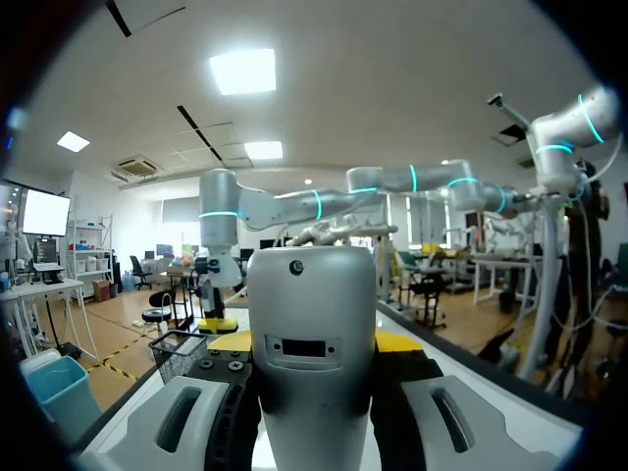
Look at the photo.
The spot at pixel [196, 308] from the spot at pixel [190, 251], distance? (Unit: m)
About 1.182 m.
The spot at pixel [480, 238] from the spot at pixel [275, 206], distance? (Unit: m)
About 5.868 m.
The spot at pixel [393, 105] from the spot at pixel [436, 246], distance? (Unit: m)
About 3.362 m.
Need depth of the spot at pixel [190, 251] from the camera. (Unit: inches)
About 82.0 in.
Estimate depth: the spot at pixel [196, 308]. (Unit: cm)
About 270.6 cm.
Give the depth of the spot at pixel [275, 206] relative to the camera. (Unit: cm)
About 56.7 cm.
